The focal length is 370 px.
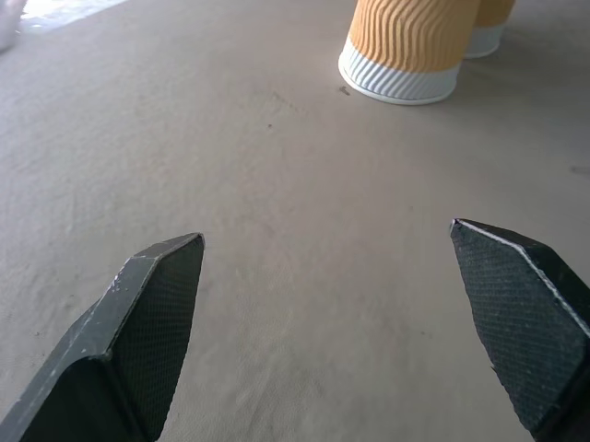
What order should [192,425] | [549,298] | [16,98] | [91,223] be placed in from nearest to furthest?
[549,298]
[192,425]
[91,223]
[16,98]

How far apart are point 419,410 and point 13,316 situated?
0.437 feet

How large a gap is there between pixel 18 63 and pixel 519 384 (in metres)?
0.273

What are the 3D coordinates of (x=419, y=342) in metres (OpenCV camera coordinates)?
(0.042, 0.040, 0.122)

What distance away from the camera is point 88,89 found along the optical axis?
0.640ft

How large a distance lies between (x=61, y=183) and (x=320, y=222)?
0.112 metres

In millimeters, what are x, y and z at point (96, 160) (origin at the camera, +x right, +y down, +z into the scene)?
(-90, -28, 164)

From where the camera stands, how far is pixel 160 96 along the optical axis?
196 mm

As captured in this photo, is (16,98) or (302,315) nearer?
(302,315)

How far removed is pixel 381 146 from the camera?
0.602 ft

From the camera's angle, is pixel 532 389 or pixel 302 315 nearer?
pixel 532 389

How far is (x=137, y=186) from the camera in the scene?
15.6 centimetres

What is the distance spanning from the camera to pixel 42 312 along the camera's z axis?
0.393 ft

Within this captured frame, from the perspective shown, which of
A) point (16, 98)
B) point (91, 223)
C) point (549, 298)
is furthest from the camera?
point (16, 98)

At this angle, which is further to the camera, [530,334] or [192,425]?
[192,425]

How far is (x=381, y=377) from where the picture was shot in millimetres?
114

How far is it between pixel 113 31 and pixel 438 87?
20.9cm

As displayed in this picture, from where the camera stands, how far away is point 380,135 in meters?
0.189

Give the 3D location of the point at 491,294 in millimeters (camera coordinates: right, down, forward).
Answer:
(44, 16, 81)

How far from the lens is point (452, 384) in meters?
0.113

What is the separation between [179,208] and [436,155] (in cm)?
12.7

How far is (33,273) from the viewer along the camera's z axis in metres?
0.128
